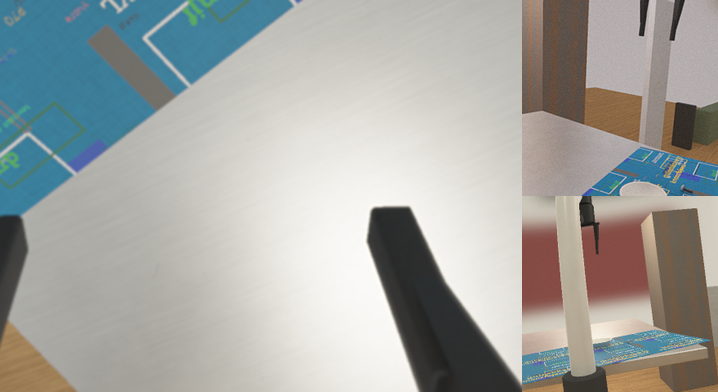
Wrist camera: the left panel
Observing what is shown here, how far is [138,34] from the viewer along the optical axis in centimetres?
41.8

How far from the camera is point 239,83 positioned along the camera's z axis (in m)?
0.448

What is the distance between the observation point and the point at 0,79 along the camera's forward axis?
1.384 ft

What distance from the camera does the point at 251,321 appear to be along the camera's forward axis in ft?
1.897

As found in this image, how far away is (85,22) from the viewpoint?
0.408 meters

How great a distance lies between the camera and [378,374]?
63.9 cm

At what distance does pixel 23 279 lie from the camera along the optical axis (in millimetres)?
520

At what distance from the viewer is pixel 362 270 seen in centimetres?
56.1
